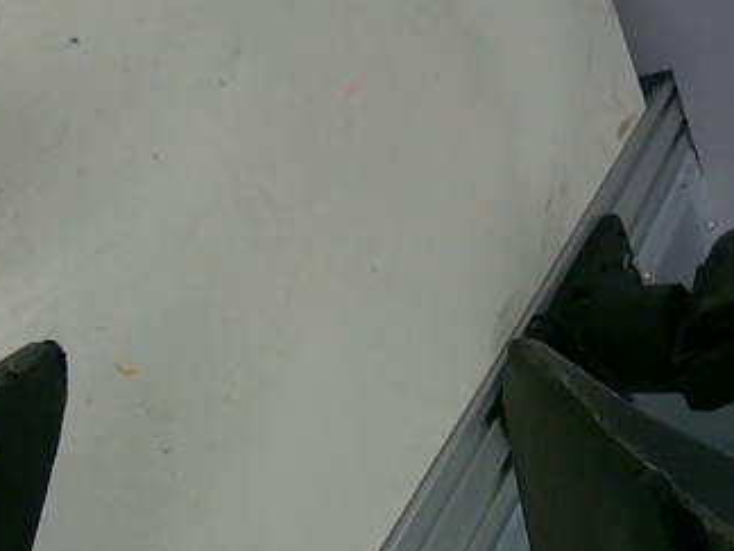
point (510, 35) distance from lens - 52.9cm.
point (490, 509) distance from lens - 46.4cm.
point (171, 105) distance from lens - 31.5cm.
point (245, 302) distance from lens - 34.0cm.
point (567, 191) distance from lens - 57.5cm.
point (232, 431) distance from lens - 33.1cm.
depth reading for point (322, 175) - 38.1cm.
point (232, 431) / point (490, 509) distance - 18.5cm.
